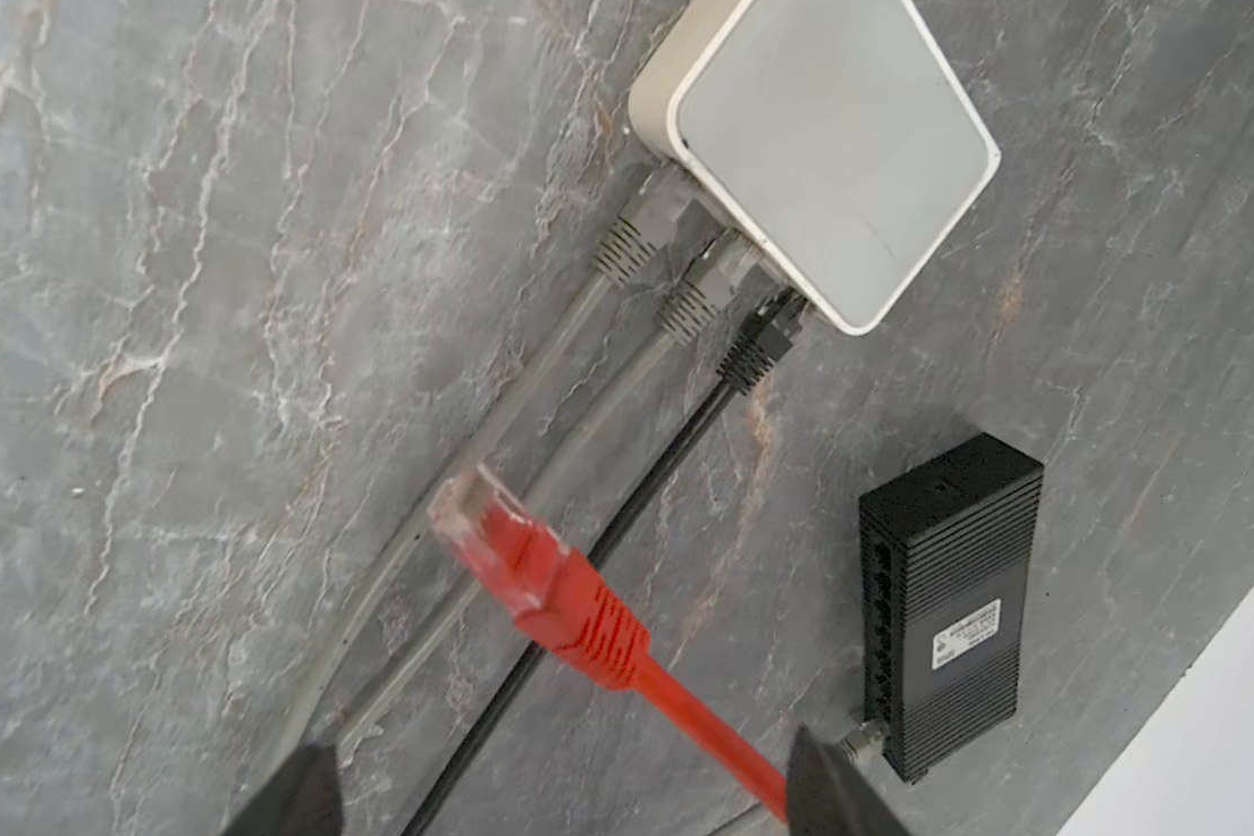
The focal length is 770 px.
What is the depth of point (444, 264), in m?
0.20
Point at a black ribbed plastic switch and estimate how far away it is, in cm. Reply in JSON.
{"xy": [949, 525], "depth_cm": 28.6}
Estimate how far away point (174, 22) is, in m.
0.16
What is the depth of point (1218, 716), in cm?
49.1
